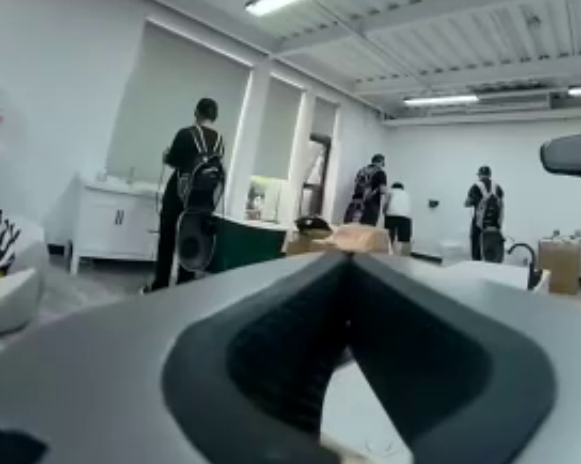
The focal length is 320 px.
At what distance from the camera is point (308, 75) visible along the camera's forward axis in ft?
14.341

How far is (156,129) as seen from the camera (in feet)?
10.793

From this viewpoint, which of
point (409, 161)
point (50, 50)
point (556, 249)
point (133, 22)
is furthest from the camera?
point (409, 161)

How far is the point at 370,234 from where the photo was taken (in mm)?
3784

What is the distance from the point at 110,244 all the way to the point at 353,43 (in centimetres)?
330.3

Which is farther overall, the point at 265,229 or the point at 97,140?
the point at 265,229

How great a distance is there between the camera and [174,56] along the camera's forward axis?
3.162 metres

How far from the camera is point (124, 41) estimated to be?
2.764 metres

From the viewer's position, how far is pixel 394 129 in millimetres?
5014

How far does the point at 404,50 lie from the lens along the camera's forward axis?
3208 mm

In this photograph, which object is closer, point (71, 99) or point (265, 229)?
point (71, 99)

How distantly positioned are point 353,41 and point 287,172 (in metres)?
2.128

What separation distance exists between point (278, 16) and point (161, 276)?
9.304 feet

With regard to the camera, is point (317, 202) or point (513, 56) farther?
point (317, 202)

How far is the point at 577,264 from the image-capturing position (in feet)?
11.398

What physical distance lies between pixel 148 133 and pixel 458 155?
4.243 meters

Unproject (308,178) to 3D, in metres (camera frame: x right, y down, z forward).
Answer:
(0.268, -0.798, 4.948)

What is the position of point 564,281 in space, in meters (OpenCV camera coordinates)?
(3.514, 0.959, 3.600)

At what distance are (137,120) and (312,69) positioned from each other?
2.415 metres

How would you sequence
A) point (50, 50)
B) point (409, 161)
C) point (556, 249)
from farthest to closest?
point (409, 161) → point (556, 249) → point (50, 50)

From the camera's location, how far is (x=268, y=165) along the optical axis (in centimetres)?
446.2

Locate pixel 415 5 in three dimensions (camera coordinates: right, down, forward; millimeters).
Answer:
(1105, -1967, 2228)

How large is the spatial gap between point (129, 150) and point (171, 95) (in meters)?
0.760
